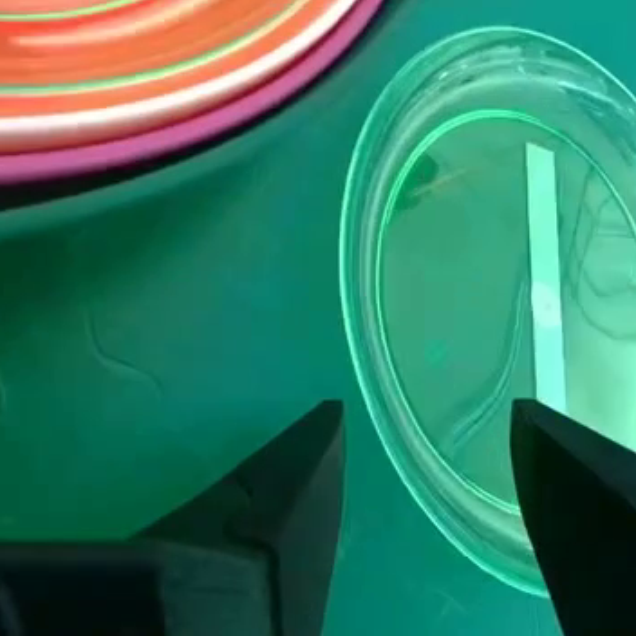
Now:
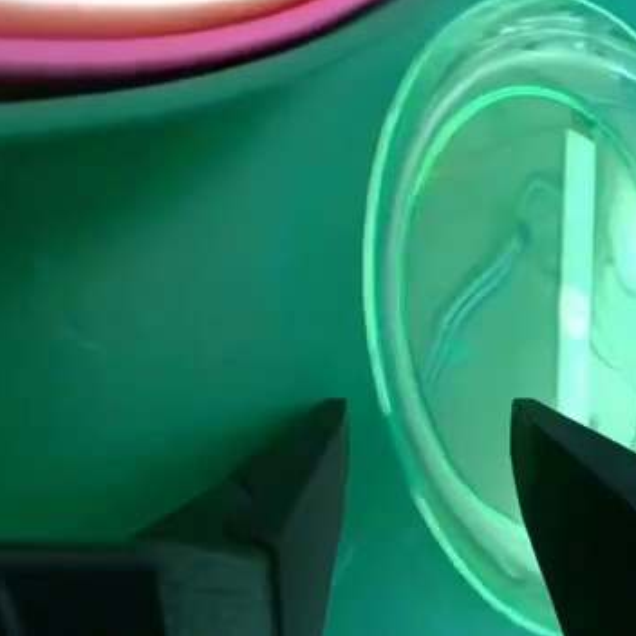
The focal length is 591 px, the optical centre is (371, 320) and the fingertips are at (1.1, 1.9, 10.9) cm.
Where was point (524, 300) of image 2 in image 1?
[495, 299]
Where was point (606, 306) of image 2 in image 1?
[577, 297]
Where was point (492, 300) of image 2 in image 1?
[464, 302]
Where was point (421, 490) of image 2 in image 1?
[415, 480]
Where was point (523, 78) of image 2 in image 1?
[474, 104]
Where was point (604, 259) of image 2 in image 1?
[573, 254]
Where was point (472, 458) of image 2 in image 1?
[461, 448]
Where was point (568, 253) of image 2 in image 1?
[535, 252]
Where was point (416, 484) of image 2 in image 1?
[409, 474]
